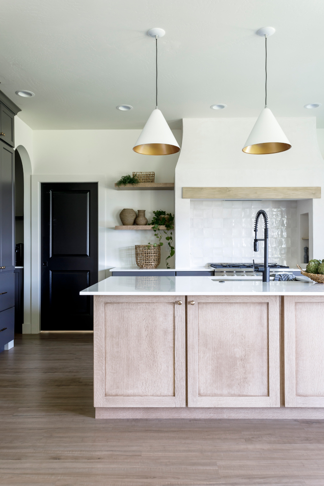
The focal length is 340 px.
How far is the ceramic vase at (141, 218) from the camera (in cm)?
458.2
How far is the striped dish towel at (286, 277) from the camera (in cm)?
280.1
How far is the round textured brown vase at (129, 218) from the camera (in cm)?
455.9
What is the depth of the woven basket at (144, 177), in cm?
456.6
